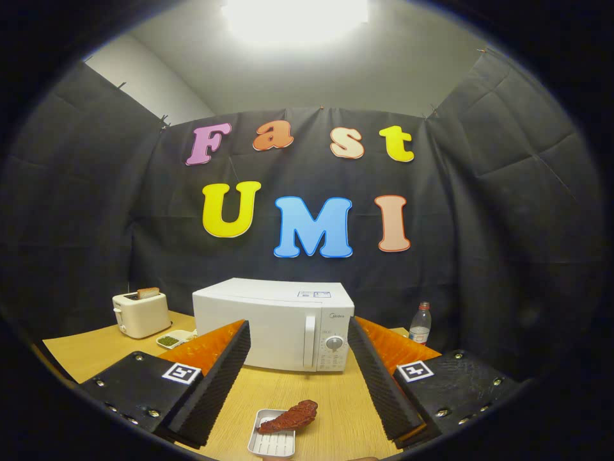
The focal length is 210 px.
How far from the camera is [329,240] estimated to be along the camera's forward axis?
35.61 inches

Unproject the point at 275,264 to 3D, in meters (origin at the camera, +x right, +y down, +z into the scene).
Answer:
(-0.135, 0.171, 0.898)

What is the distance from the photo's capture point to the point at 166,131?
1.084 metres

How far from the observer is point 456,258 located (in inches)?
31.75

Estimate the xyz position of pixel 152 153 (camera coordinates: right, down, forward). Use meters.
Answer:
(-1.010, -0.598, 1.019)

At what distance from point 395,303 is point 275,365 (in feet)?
2.043

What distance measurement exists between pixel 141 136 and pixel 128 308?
1194 millimetres

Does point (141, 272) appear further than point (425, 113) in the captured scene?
No

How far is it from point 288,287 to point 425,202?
0.793 meters

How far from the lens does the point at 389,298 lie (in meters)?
0.828

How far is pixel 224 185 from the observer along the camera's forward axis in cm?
99.3

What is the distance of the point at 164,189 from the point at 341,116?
114.8cm

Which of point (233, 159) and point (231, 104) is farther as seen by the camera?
point (231, 104)

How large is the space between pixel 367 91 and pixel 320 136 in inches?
68.03

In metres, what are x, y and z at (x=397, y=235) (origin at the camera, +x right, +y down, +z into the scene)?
(0.413, 0.022, 0.896)

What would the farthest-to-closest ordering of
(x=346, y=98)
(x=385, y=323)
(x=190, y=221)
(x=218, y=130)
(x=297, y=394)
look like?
(x=346, y=98) > (x=218, y=130) > (x=190, y=221) > (x=385, y=323) > (x=297, y=394)

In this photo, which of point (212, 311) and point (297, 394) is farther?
point (212, 311)

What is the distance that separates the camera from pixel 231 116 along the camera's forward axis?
1.118 m

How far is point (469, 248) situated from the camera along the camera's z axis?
27.36 inches

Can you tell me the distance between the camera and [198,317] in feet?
1.437

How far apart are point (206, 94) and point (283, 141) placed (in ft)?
7.218

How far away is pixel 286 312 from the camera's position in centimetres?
42.7

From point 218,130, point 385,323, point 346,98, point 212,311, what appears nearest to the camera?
point 212,311
